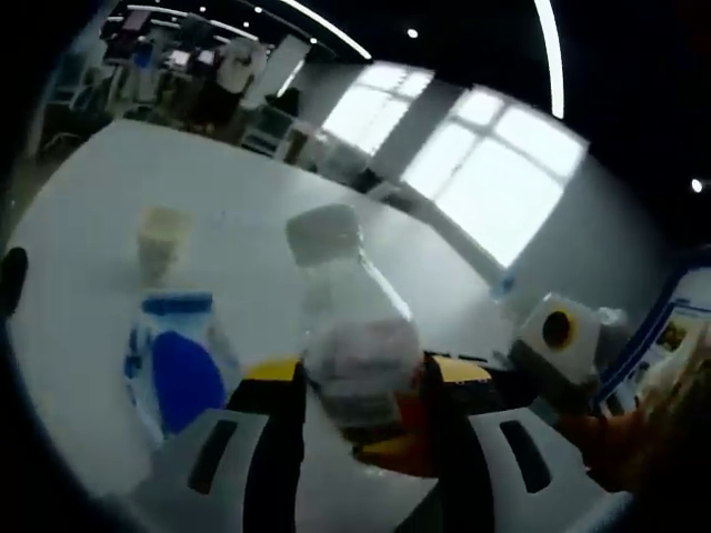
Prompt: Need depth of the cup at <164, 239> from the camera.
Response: 19.6 cm.

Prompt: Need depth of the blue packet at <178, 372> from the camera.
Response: 15.9 cm.

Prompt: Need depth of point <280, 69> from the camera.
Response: 357.9 cm.

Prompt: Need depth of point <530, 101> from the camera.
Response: 177.1 cm.

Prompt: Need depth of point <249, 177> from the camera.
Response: 65.0 cm.

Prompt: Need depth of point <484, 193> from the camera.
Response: 221.7 cm.

